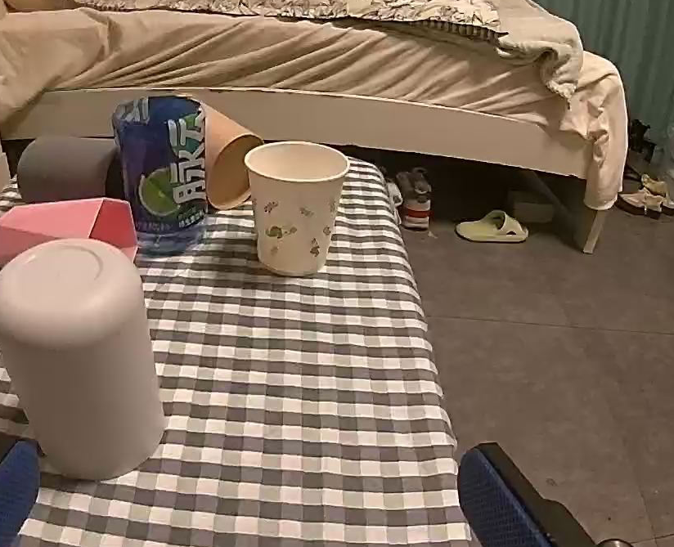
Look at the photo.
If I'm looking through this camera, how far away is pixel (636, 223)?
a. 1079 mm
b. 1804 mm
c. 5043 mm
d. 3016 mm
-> b
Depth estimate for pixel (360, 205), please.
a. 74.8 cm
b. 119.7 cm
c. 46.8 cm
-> c
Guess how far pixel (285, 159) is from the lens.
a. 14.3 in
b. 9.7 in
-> a
